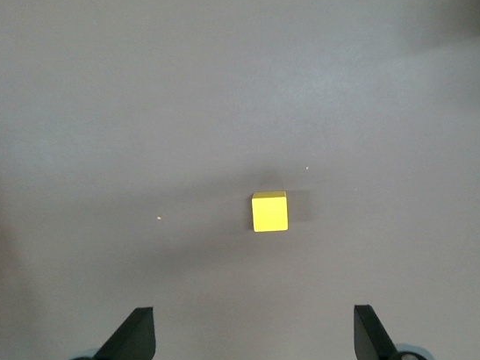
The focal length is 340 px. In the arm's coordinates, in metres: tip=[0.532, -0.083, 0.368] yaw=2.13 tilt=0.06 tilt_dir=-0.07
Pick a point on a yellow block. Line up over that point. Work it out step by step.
Yellow block: pixel (268, 204)
Where the gripper would land: (275, 188)
Error right in the picture ≈ -0.009 m
Error up in the picture ≈ -0.017 m
Picture right, in the arm's axes = (cos(yaw), sin(yaw)) = (cos(2.13), sin(2.13)) = (-0.531, 0.848)
Picture up, in the arm's axes = (-sin(yaw), cos(yaw)) = (-0.848, -0.531)
Move = error right * picture right + error up * picture up = -0.009 * (-0.531, 0.848) + (-0.017) * (-0.848, -0.531) = (0.019, 0.001) m
Goal = tip + move = (0.532, -0.083) + (0.019, 0.001) = (0.551, -0.082) m
Length of the move = sqrt(0.019^2 + 0.001^2) = 0.019 m
Lined up before moving (within 0.02 m)? 0.019 < 0.02, so yes
